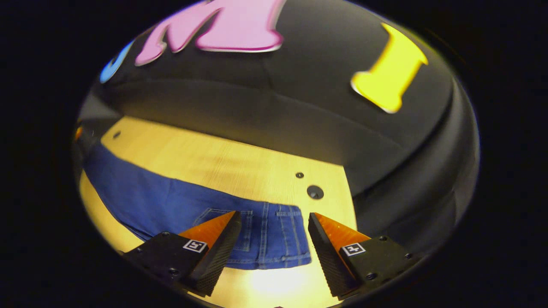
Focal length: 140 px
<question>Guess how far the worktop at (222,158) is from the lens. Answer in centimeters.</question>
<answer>32.9 cm</answer>
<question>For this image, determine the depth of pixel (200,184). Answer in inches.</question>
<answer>10.3 in</answer>
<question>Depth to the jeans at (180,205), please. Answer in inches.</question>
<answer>8.3 in</answer>
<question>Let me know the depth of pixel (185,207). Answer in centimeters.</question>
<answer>21.2 cm</answer>
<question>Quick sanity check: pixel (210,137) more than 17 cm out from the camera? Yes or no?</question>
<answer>Yes</answer>
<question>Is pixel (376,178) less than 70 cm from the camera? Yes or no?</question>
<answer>Yes</answer>
